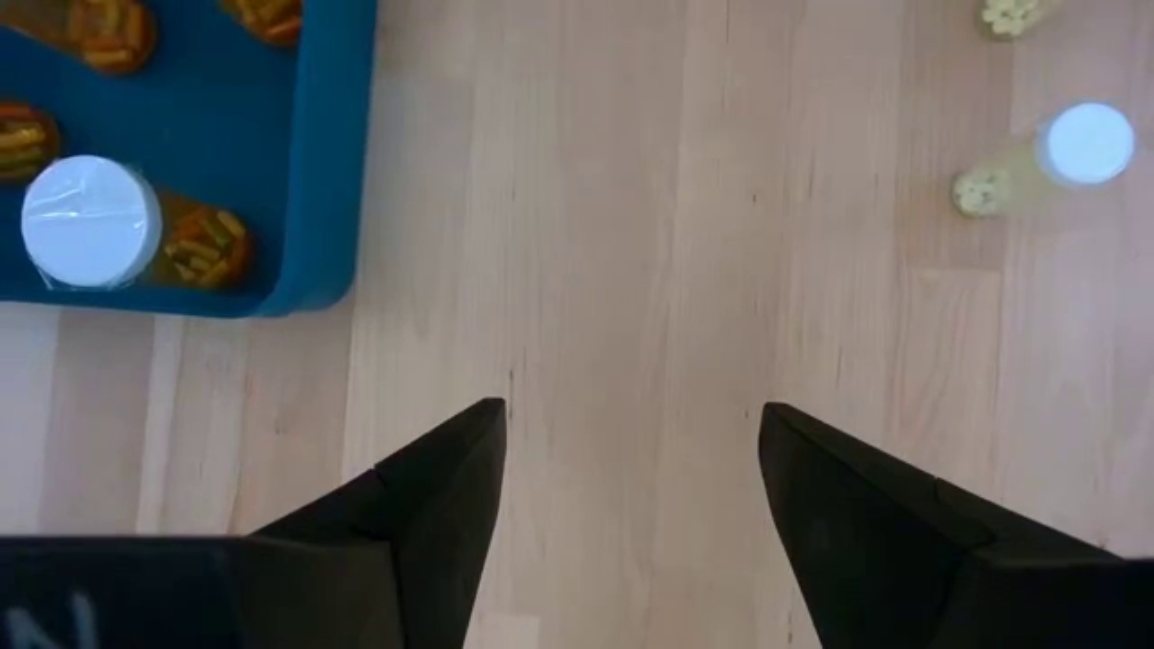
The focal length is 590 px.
Tell me the distance from the camera to the white cap located at 91,217. In m, please. Leave out the unit.
0.199
Tell me the width of the white cap located at 91,217 in the real world. In m, please. Leave out the unit.
0.045
